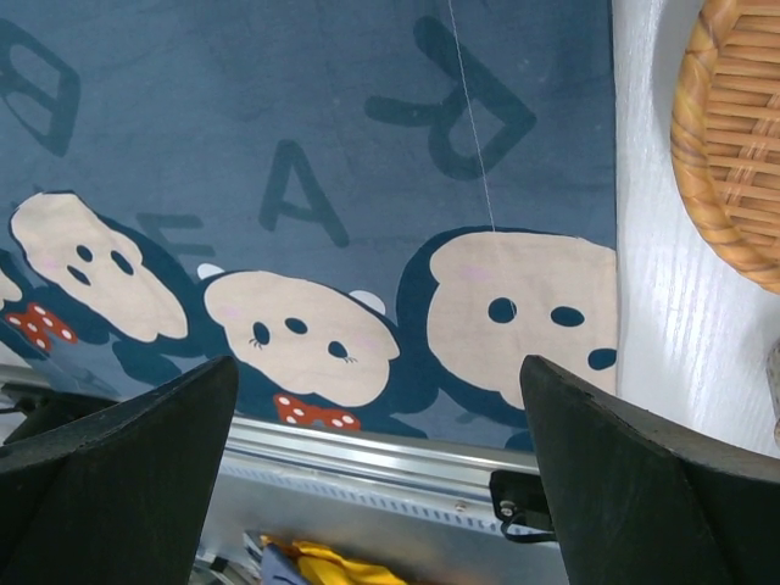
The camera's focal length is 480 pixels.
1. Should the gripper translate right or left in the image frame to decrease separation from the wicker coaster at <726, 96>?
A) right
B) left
A
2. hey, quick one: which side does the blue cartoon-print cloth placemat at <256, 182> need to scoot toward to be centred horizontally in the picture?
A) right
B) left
A
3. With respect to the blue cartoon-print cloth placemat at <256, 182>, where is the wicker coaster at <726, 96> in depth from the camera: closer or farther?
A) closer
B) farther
A
